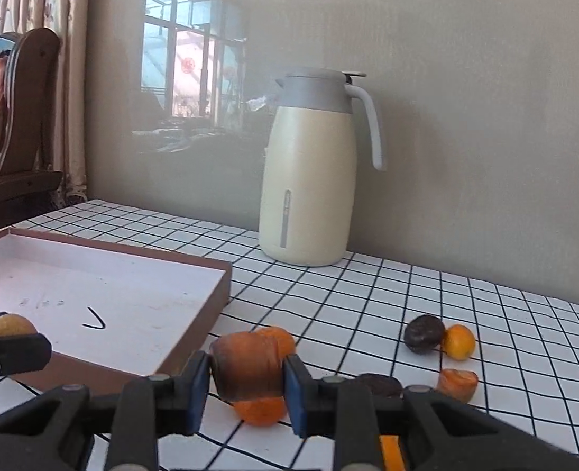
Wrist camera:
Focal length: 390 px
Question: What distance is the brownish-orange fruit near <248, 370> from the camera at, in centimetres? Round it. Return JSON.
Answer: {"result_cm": 13}

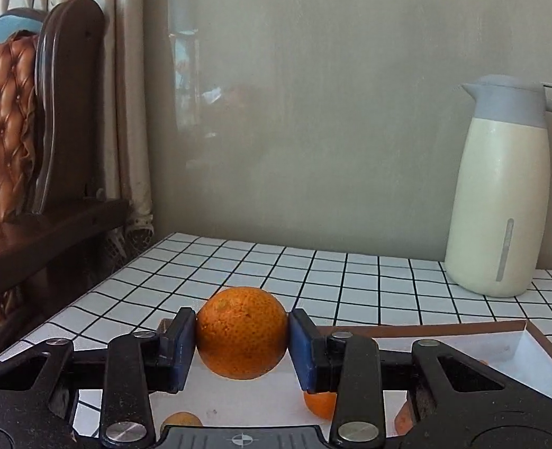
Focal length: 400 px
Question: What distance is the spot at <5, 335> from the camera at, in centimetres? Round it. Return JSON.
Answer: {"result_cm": 43}

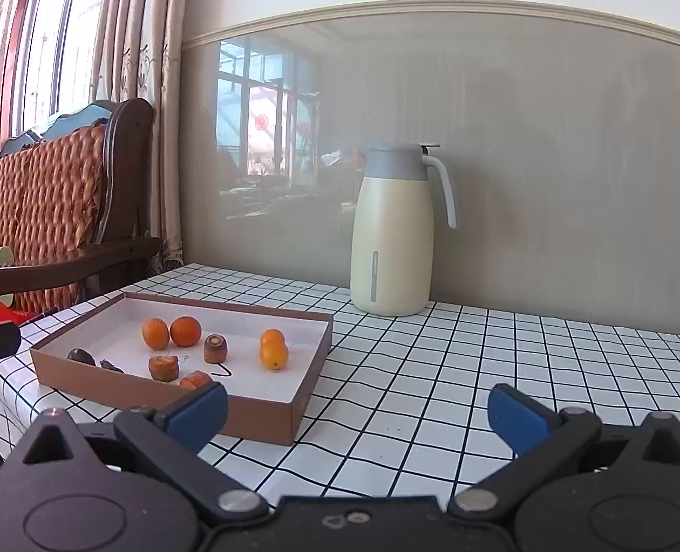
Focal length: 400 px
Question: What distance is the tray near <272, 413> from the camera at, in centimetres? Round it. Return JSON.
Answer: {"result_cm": 32}

